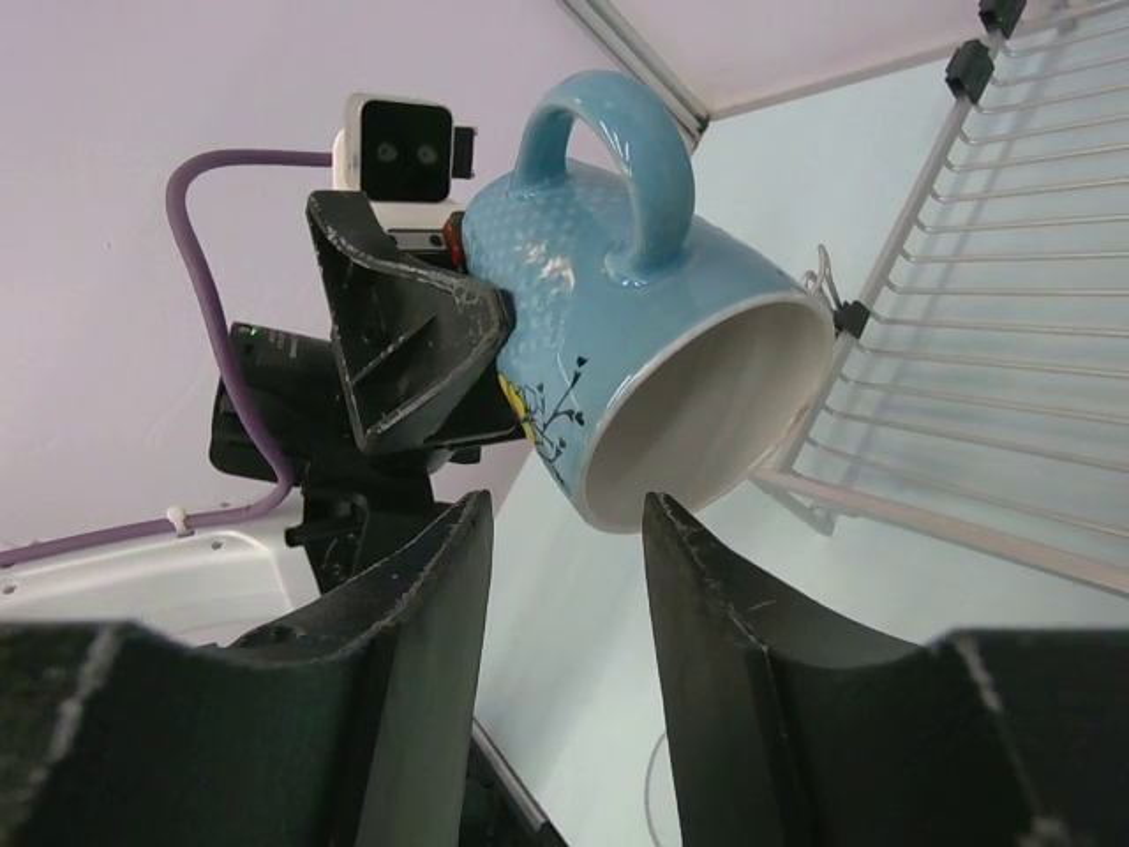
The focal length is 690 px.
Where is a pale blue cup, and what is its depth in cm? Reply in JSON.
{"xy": [676, 343], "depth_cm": 15.3}
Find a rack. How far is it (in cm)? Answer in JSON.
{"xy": [965, 424], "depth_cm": 42.1}
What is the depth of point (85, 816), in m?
0.032
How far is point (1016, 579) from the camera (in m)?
0.360
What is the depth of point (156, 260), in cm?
63.1
